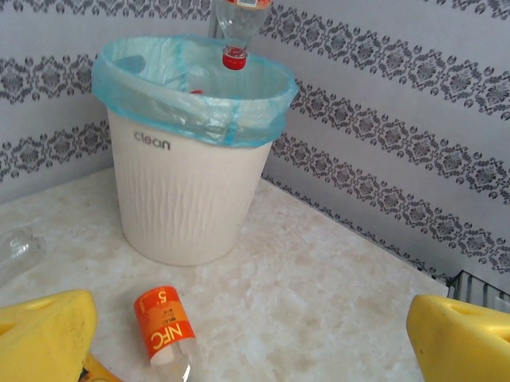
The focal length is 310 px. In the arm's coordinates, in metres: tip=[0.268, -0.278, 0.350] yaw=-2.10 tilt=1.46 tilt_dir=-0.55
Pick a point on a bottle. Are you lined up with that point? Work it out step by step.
Bottle: pixel (172, 348)
Where the gripper would land, going straight down: below the picture
Error right in the picture ≈ -0.030 m
Error up in the picture ≈ 0.147 m
Picture right, in the arm's axes = (cos(yaw), sin(yaw)) = (cos(-2.10), sin(-2.10)) = (-0.505, -0.863)
Picture up, in the arm's axes = (-sin(yaw), cos(yaw)) = (0.863, -0.505)
Move = error right * picture right + error up * picture up = -0.030 * (-0.505, -0.863) + 0.147 * (0.863, -0.505) = (0.142, -0.048) m
New position = tip + move = (0.268, -0.278) + (0.142, -0.048) = (0.410, -0.326) m
Length of the move = sqrt(0.142^2 + (-0.048)^2) = 0.150 m
Lined up (within 0.02 m)? 0.150 >= 0.02, so no
